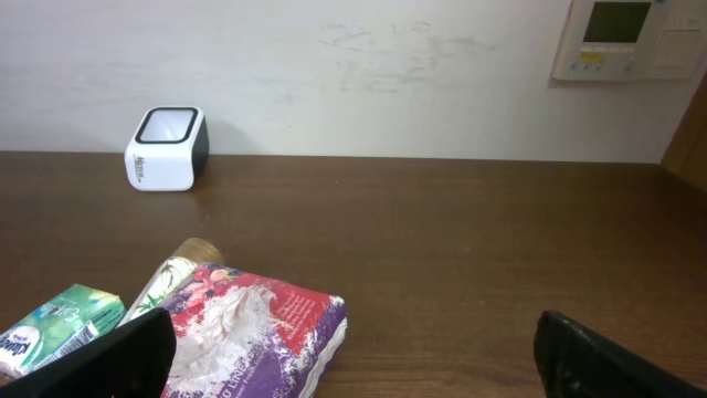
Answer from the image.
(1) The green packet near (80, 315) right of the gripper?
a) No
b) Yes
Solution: a
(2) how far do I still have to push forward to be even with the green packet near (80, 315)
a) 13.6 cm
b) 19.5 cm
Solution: a
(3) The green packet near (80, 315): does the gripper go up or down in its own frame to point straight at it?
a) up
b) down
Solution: b
